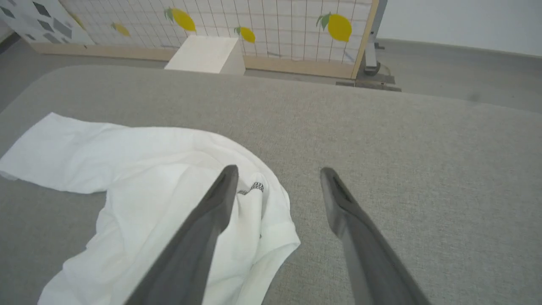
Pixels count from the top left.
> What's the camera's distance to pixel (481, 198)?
8.9 inches
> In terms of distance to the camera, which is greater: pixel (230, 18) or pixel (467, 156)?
pixel (230, 18)
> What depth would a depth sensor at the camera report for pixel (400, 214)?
8.6 inches
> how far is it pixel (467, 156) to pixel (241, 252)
11.4 inches
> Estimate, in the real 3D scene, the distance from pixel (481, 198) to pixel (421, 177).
2.6 inches
